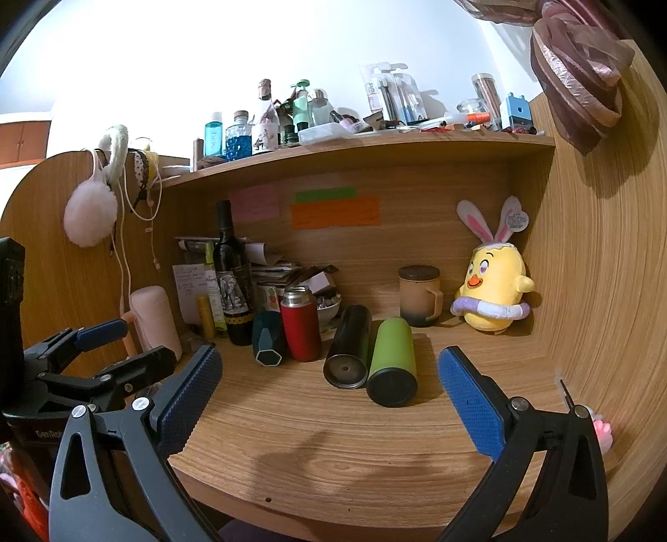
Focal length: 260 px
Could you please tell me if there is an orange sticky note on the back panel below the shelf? Yes, there is an orange note on the back panel.
What's the depth to the red flask at (x=300, y=323)? Roughly 0.418 metres.
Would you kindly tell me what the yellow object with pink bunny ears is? It is a plush chick toy wearing bunny ears.
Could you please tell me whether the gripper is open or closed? The gripper is open.
Report the depth value at the brown mug at (x=419, y=295). 0.492 metres or so.
How distant is pixel (x=202, y=277) from pixel (x=226, y=172)? Straight line: 0.249 metres.
In this picture, how far from the camera is the dark teal cup at (x=269, y=338)? It's about 0.424 metres away.
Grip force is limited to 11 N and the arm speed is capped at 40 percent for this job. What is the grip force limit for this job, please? The grip force limit is 11 N.
